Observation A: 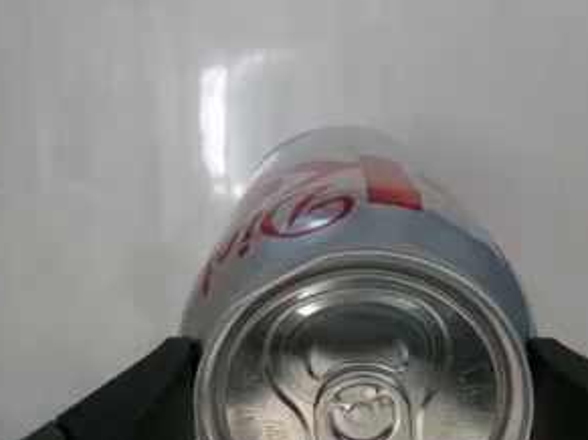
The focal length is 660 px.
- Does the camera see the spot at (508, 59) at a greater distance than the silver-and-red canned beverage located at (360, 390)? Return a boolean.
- true
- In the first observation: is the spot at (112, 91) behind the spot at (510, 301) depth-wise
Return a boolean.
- true
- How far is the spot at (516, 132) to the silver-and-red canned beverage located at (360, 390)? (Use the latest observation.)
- 21.2 centimeters
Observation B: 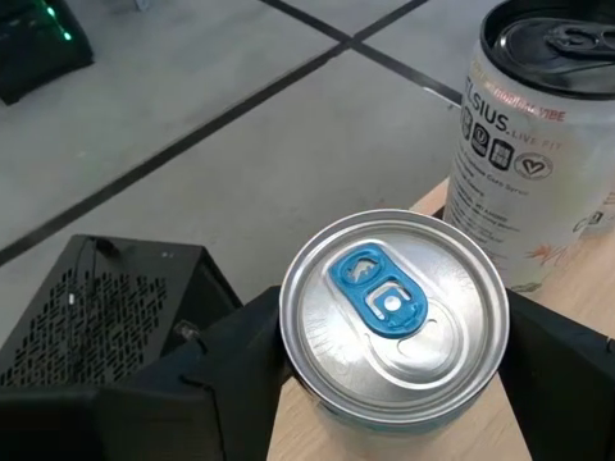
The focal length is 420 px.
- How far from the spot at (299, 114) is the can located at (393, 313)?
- 175.4 centimeters
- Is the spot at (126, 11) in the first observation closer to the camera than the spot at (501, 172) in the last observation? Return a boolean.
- false
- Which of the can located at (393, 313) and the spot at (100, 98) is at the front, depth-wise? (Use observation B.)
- the can located at (393, 313)
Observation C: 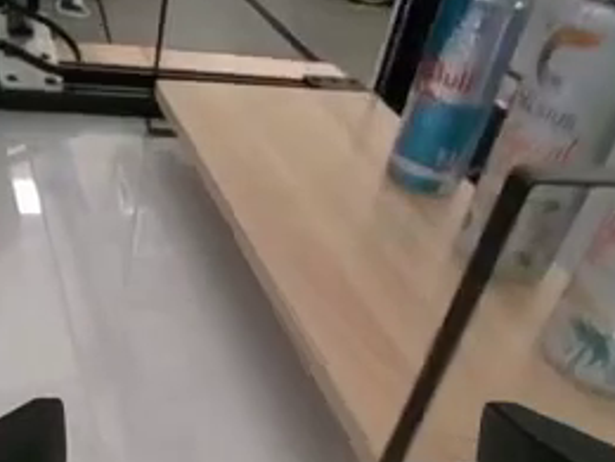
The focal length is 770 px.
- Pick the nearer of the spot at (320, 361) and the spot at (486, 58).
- the spot at (320, 361)
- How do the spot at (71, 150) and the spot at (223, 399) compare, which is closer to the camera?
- the spot at (223, 399)
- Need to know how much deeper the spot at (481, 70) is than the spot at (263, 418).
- 12.4 centimeters
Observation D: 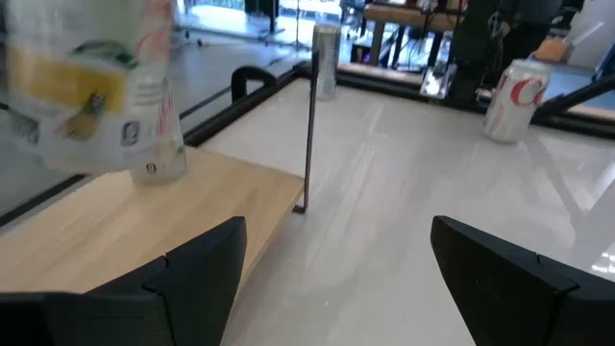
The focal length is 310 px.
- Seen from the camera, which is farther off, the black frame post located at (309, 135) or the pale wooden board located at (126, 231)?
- the black frame post
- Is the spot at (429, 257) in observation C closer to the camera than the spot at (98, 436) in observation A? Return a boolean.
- false
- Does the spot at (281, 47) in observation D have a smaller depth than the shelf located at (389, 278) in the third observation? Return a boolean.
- false
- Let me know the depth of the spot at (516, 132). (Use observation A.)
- 28.3 centimeters
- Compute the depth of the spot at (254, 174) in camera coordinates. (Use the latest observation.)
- 33.9 centimeters
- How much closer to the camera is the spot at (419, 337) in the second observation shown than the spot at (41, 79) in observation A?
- 22.1 centimeters
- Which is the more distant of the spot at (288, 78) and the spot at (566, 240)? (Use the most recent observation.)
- the spot at (288, 78)
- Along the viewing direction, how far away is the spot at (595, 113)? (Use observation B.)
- 9.9 centimeters
